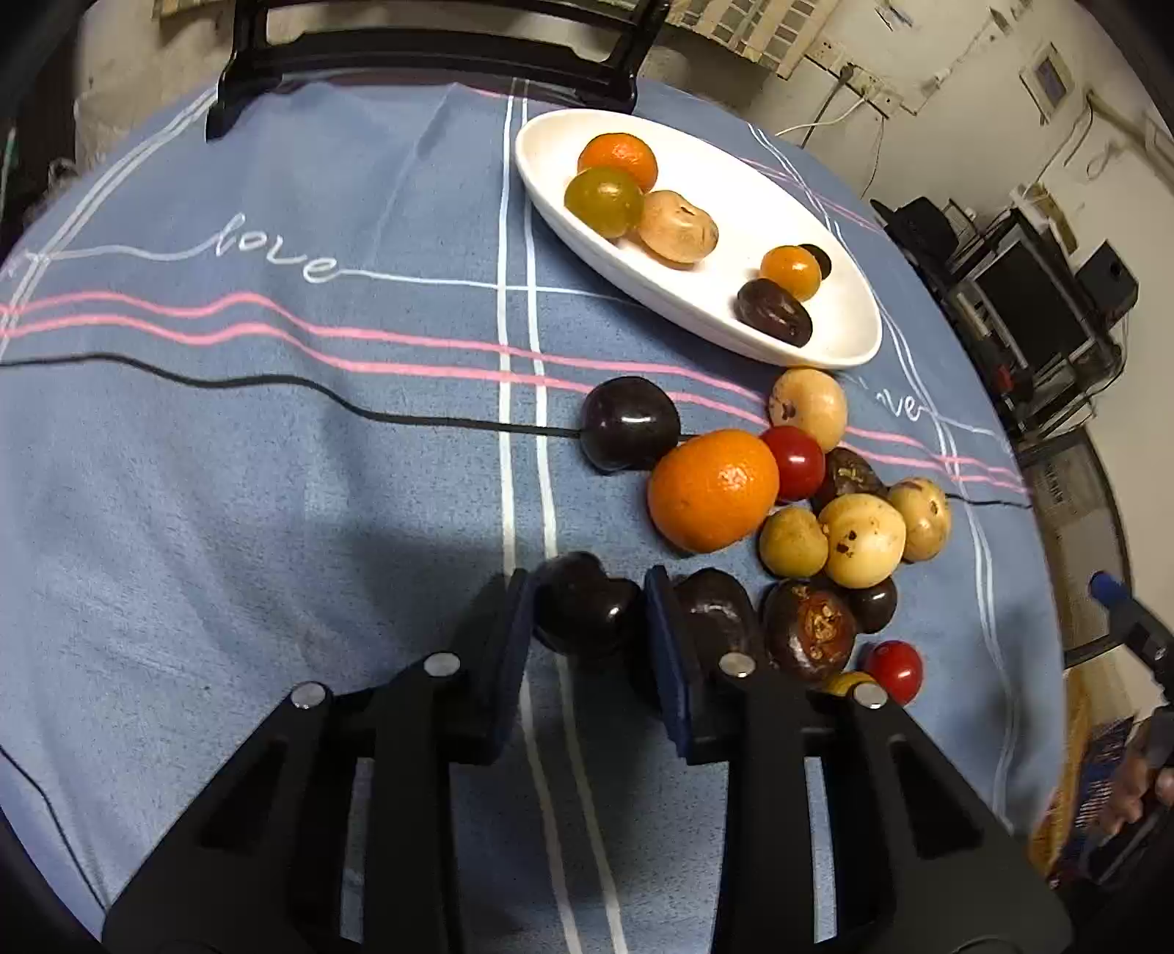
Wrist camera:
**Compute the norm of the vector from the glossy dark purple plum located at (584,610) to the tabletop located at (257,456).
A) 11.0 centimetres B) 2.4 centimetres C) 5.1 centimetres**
A) 11.0 centimetres

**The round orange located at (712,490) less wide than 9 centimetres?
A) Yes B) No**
A) Yes

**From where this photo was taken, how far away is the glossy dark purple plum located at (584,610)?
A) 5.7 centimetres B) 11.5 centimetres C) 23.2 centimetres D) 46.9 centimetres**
B) 11.5 centimetres

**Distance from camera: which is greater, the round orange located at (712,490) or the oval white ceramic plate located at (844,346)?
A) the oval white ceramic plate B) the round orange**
A) the oval white ceramic plate

